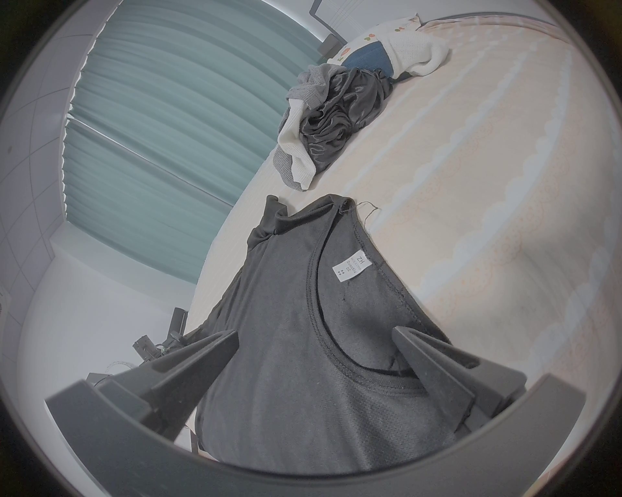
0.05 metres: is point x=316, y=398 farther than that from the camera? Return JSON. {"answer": true}
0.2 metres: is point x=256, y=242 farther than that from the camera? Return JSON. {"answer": true}
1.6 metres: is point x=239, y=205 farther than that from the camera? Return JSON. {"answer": false}
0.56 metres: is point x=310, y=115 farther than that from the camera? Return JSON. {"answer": false}
